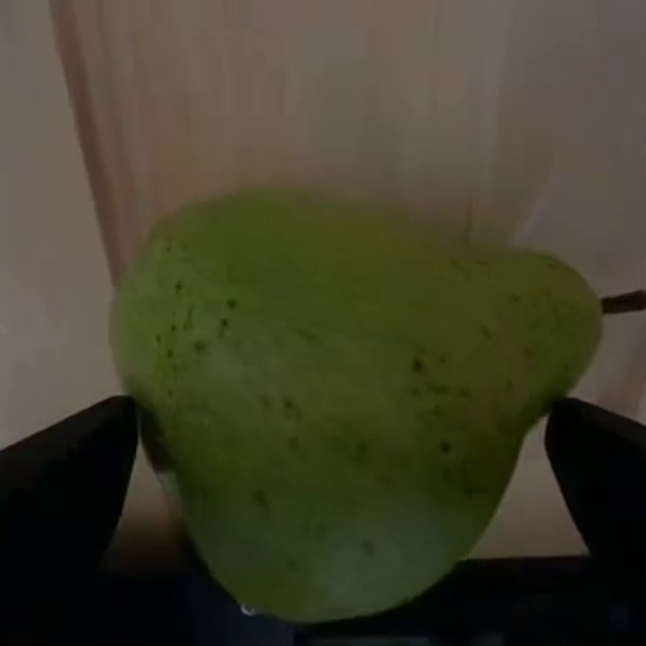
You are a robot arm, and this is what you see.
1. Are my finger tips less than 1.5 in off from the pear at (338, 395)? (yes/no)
yes
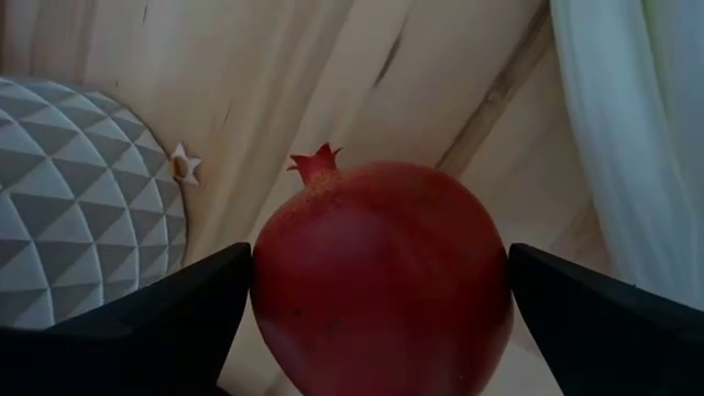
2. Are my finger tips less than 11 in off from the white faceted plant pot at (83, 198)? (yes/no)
yes
